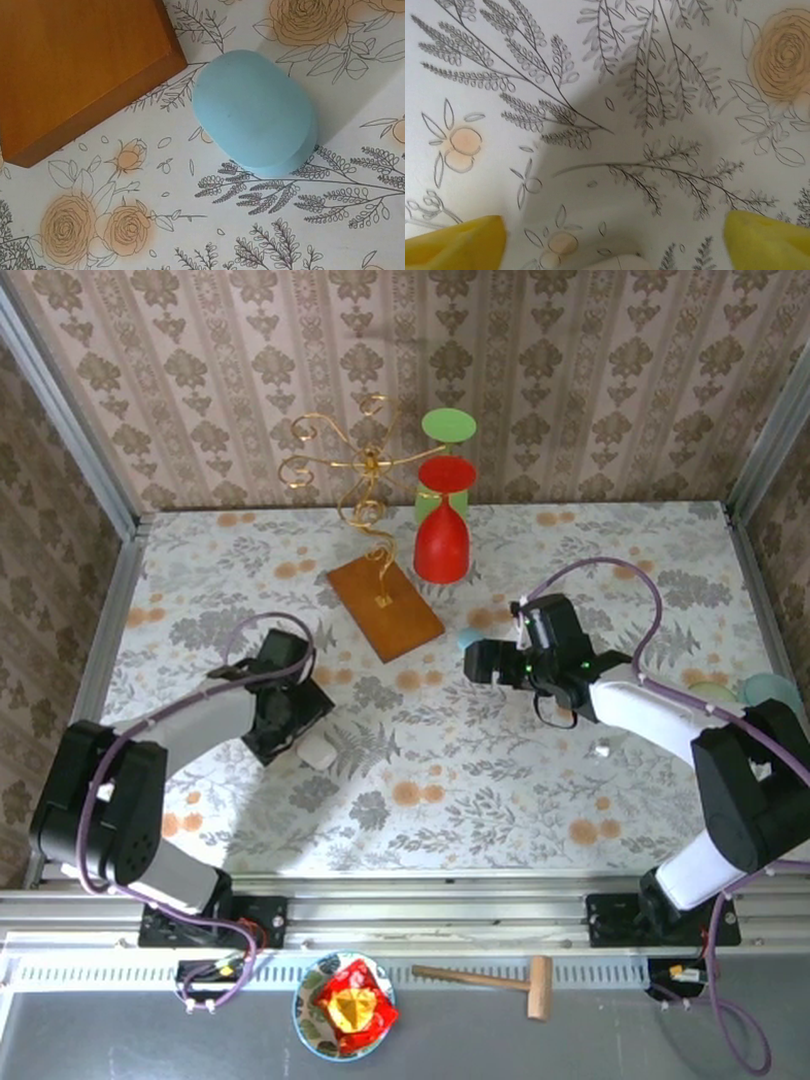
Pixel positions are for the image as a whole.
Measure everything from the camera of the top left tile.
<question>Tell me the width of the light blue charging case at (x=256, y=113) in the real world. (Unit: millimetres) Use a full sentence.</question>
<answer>From the image, the width of the light blue charging case at (x=256, y=113) is estimated at 40 millimetres.</answer>
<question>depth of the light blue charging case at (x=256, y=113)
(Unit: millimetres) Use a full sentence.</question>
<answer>Measured from the camera, the light blue charging case at (x=256, y=113) is 162 millimetres away.</answer>
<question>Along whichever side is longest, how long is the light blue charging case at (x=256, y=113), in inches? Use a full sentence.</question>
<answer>The estimate for the length of the light blue charging case at (x=256, y=113) is 2.4 inches.</answer>
